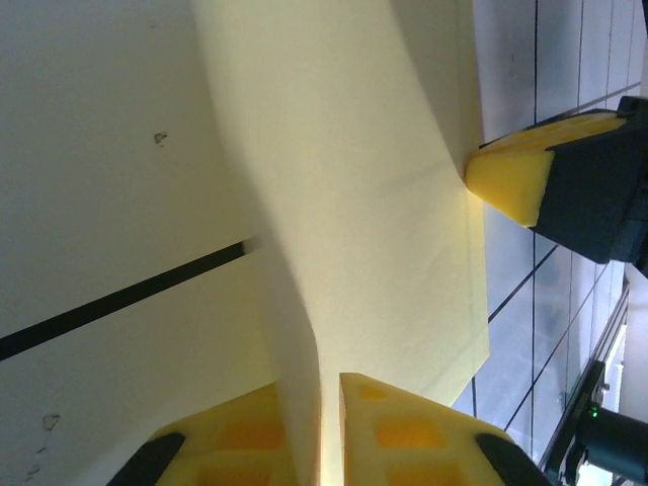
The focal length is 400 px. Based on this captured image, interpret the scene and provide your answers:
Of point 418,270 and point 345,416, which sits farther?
point 418,270

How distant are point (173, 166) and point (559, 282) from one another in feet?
1.133

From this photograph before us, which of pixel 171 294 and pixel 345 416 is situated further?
pixel 171 294

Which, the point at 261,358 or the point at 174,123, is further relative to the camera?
the point at 261,358

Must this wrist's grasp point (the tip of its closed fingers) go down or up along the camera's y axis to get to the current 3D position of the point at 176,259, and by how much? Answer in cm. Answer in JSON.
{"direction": "up", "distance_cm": 3.1}

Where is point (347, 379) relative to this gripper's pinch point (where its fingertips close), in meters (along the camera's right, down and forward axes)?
(0.004, -0.005, -0.008)

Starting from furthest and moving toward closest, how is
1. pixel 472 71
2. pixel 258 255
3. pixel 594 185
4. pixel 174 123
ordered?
1. pixel 472 71
2. pixel 594 185
3. pixel 258 255
4. pixel 174 123

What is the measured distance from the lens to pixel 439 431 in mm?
69

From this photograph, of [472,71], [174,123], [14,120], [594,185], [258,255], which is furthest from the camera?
[472,71]

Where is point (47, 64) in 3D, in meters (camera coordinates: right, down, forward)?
(-0.050, -0.033, 0.072)

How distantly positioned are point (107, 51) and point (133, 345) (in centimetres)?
6.2

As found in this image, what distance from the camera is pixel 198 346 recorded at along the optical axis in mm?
101

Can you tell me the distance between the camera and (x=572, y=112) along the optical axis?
30.9 cm

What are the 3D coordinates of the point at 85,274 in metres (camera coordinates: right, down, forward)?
(-0.048, 0.006, 0.081)

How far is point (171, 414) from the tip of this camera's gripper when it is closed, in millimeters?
39

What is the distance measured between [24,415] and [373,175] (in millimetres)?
116

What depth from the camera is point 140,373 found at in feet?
0.299

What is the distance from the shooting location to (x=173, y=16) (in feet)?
0.285

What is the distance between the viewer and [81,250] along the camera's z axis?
80 mm

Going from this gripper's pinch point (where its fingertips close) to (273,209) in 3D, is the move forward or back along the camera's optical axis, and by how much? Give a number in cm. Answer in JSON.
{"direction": "forward", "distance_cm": 1.9}

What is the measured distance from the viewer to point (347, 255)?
0.452ft

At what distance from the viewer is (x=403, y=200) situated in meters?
0.158

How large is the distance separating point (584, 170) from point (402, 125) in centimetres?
7.5

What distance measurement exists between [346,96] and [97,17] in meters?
0.073

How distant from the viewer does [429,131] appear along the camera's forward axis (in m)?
0.165

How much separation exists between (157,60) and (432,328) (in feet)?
0.512

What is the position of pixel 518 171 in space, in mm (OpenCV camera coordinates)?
(83, -31, 168)
